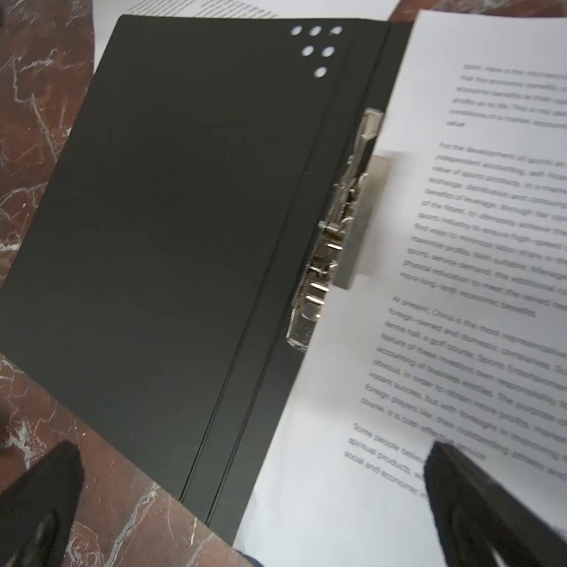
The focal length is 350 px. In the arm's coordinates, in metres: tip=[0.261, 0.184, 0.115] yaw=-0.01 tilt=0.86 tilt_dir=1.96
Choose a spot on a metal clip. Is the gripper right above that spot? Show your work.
Metal clip: pixel (316, 285)
Where the gripper would land: (326, 418)
Offset right in the image ≈ -0.002 m
Offset up in the image ≈ 0.066 m
Image right, in the arm's axes = (cos(yaw), sin(yaw)) = (cos(-0.01), sin(-0.01)) = (1.000, -0.010)
Image up, in the arm's axes = (-sin(yaw), cos(yaw)) = (0.010, 1.000)
Move = offset right · image right + offset up · image up = -0.002 · (1.000, -0.010) + 0.066 · (0.010, 1.000) = (-0.001, 0.066) m
New position = tip + move = (0.261, 0.184) + (-0.001, 0.066) = (0.260, 0.250) m
Distance to move = √((-0.001)² + 0.066²) = 0.066 m
Lined up (within 0.02 m)? 0.066 ≥ 0.02, so no
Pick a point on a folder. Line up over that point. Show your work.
Folder: pixel (195, 237)
Where the gripper would land: (326, 418)
Offset right in the image ≈ -0.084 m
Offset up in the image ≈ 0.106 m
Image right, in the arm's axes = (cos(yaw), sin(yaw)) = (cos(-0.01), sin(-0.01)) = (1.000, -0.010)
Image up, in the arm's axes = (-sin(yaw), cos(yaw)) = (0.010, 1.000)
Move = offset right · image right + offset up · image up = -0.084 · (1.000, -0.010) + 0.106 · (0.010, 1.000) = (-0.083, 0.107) m
New position = tip + move = (0.261, 0.184) + (-0.083, 0.107) = (0.178, 0.291) m
Distance to move = √((-0.083)² + 0.107²) = 0.135 m
Lined up to begin with (within 0.02 m)? 0.135 ≥ 0.02, so no
